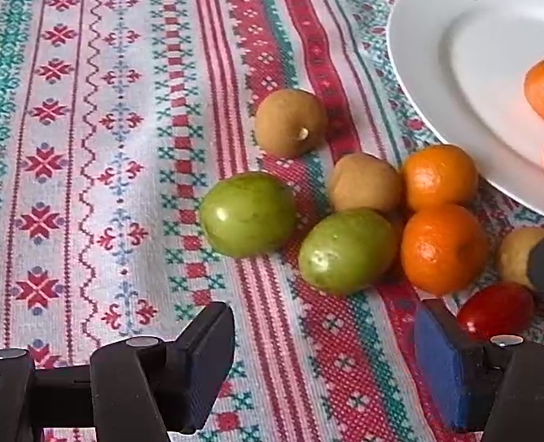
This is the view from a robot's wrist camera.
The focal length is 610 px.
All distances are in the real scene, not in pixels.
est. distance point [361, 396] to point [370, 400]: 0.3 cm.
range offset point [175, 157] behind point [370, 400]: 4.8 cm.
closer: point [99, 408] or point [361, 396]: Point [99, 408].
